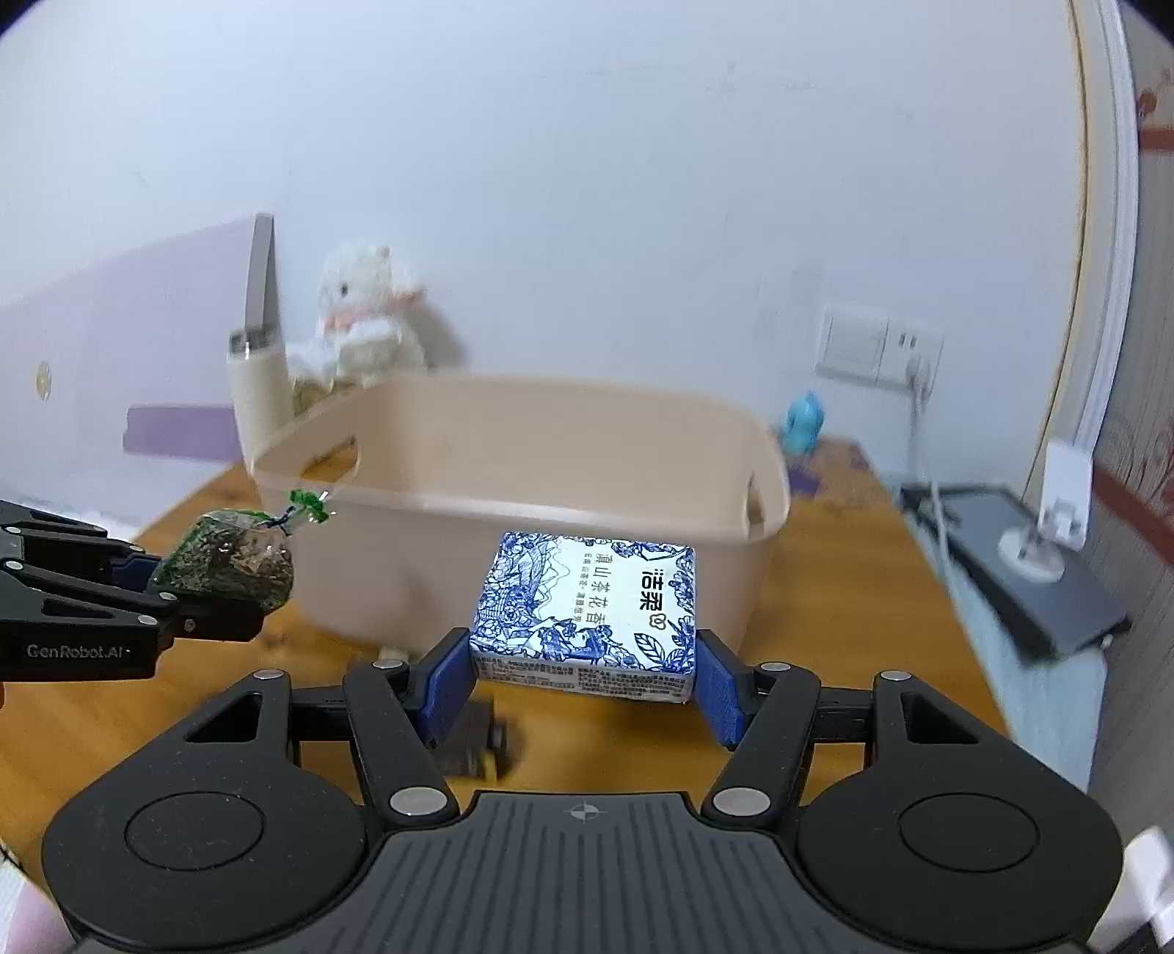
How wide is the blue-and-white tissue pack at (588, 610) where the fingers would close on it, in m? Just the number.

0.055

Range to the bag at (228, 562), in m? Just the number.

0.184

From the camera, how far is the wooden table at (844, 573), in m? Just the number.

0.415

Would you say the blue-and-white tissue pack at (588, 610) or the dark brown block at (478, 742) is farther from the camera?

dark brown block

